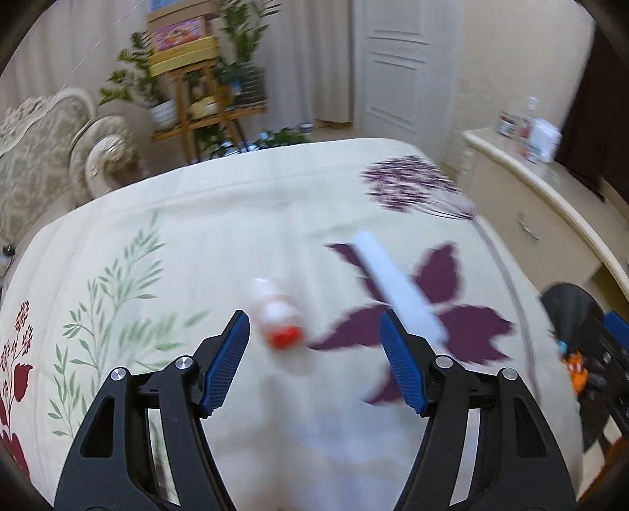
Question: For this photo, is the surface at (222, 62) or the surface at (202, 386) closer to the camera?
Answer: The surface at (202, 386)

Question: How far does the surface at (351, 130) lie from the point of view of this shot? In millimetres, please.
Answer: 1867 millimetres

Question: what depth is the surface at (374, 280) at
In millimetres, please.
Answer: 159 millimetres

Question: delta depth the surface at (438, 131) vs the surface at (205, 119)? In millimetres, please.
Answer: 351 millimetres

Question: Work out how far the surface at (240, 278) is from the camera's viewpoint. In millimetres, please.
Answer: 167 millimetres

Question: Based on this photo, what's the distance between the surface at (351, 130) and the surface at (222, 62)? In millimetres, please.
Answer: 1355 millimetres

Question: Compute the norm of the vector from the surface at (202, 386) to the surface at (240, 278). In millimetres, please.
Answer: 107 millimetres

